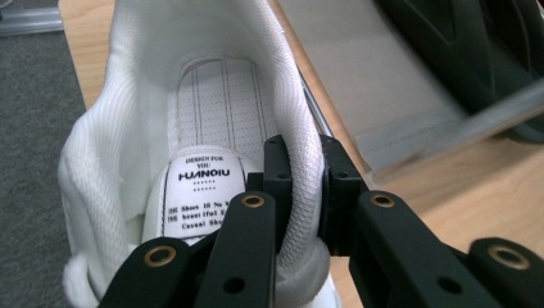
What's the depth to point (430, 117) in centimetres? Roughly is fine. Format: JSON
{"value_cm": 27}

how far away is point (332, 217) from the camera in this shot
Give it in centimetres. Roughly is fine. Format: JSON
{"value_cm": 8}

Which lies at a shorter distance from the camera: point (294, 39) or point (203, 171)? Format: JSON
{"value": "point (203, 171)"}

